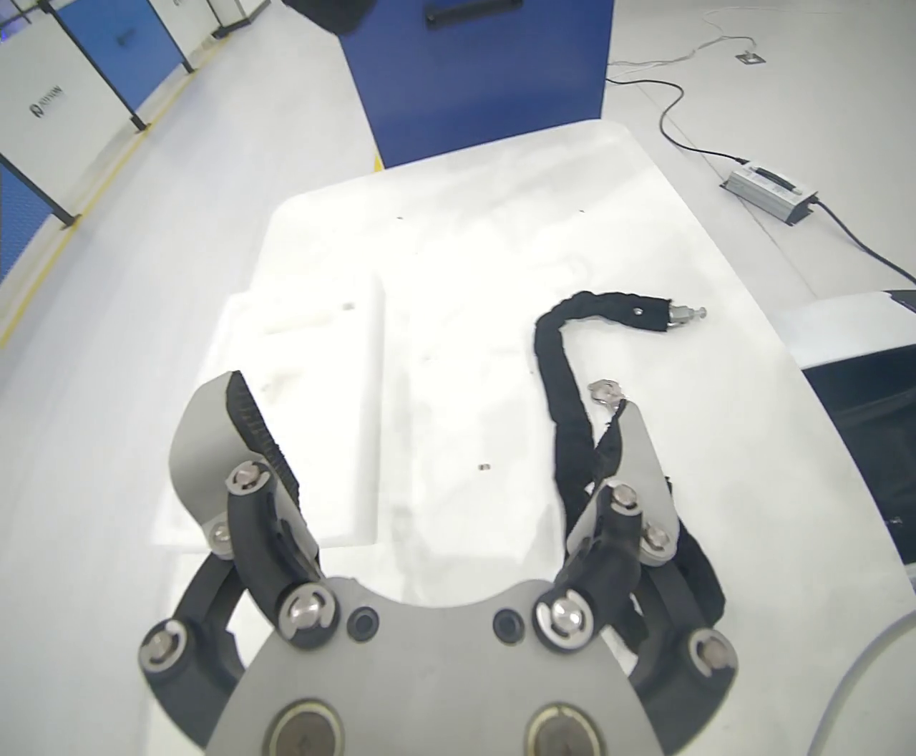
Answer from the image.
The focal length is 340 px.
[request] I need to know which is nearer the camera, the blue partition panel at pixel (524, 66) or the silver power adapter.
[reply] blue partition panel
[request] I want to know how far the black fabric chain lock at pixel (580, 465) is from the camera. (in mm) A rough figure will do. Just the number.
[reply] 268
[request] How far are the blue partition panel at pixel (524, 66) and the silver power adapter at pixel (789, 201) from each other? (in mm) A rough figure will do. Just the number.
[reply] 1135
